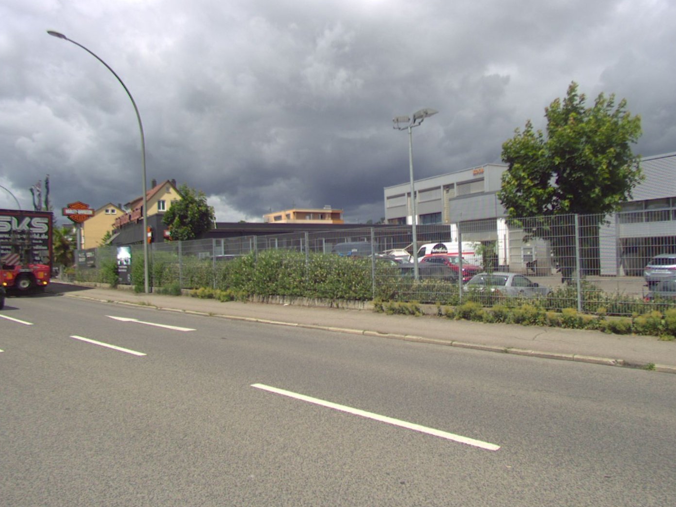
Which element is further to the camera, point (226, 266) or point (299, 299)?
point (226, 266)

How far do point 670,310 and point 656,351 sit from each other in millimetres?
1413

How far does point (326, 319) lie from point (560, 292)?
5.29 metres

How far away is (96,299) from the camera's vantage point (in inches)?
790

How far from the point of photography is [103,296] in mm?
21211

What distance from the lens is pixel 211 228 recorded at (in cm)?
2493

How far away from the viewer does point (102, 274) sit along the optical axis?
999 inches

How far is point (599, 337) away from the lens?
8220mm

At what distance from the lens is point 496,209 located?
3935 cm

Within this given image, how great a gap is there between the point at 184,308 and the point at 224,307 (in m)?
1.33

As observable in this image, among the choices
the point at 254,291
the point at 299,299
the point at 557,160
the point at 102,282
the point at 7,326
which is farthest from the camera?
the point at 102,282

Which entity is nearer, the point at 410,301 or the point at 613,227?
the point at 613,227

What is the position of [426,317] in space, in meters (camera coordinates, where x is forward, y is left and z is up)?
(11.19, -2.06, -1.44)

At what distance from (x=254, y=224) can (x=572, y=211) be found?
127 ft

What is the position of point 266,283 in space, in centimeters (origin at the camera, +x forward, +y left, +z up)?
(1541, 227, -94)

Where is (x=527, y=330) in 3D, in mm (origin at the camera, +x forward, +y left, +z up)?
(9146, -3601, -1418)

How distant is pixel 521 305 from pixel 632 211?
2.79m

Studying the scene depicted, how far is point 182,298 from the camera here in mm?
18548

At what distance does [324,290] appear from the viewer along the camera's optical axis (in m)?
13.7

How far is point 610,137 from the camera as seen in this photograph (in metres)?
10.6

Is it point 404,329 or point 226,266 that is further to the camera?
point 226,266

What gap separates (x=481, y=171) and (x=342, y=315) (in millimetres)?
48736

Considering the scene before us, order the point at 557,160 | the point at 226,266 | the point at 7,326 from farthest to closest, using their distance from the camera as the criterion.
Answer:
the point at 226,266, the point at 7,326, the point at 557,160
